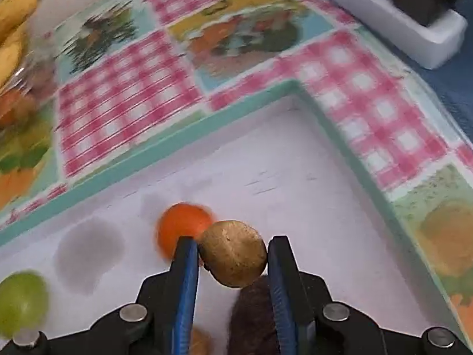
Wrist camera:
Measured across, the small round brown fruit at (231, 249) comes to 24 mm.
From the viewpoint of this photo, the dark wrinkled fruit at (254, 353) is 143 mm away.
